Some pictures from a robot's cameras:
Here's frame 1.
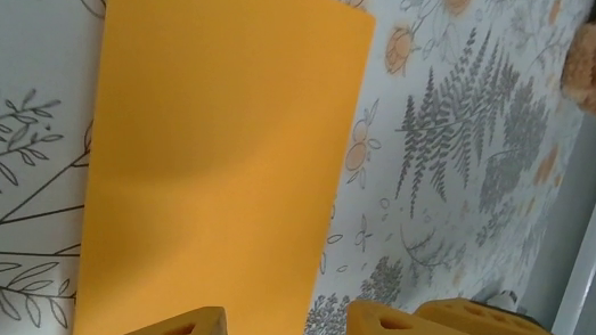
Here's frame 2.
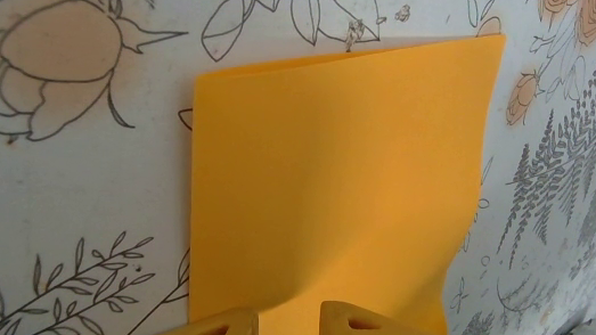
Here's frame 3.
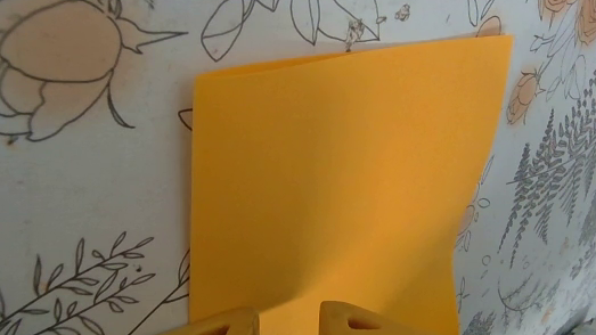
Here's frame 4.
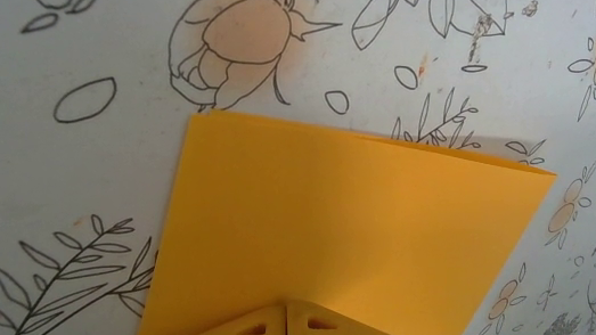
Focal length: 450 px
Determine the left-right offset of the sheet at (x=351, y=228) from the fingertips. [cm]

right: 1.3

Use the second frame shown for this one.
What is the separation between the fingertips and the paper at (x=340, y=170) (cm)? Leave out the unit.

3.4

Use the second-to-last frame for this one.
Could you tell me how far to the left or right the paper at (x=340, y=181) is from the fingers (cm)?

right: 1.1

